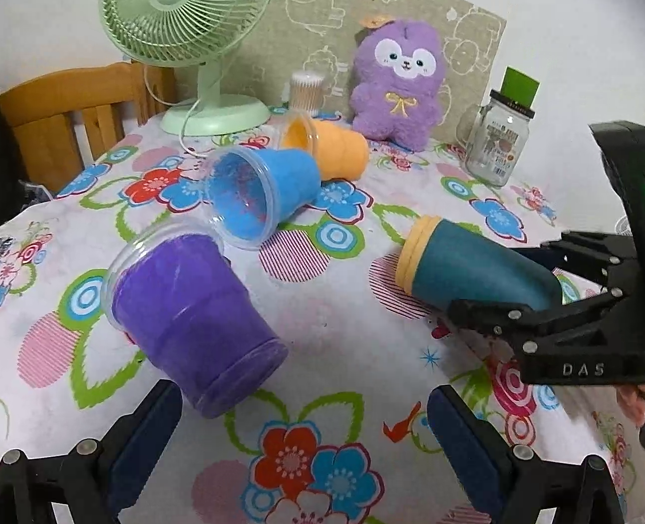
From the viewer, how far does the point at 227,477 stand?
119 millimetres

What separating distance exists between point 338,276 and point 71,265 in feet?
0.732

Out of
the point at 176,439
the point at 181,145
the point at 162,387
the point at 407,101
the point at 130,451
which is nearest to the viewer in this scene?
the point at 130,451

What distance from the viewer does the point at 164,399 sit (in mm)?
88

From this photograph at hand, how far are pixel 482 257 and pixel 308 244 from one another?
0.133 m

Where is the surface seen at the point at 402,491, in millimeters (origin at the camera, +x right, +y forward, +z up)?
(45, 125, -119)

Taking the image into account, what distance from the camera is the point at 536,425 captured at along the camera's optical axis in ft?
0.515

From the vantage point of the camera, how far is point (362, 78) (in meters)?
0.408

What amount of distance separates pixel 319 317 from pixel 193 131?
1.106ft

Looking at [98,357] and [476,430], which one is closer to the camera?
[476,430]

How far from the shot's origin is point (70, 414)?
117 mm

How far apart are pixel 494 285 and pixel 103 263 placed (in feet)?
0.927

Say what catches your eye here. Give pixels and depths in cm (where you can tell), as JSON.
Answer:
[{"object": "blue cup", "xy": [260, 198]}, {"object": "purple plush toy", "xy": [400, 83], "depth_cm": 37.7}, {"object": "green fan", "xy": [195, 23]}, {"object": "table", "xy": [340, 348], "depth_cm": 18.4}, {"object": "wooden headboard", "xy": [65, 118]}, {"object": "glass jar", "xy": [499, 143]}]

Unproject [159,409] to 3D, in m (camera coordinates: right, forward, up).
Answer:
(-0.054, 0.083, -0.048)

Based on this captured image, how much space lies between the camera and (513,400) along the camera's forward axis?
0.170 metres

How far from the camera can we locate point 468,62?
16.10 inches

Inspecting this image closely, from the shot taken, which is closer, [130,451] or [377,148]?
[130,451]

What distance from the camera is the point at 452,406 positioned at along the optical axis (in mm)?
90
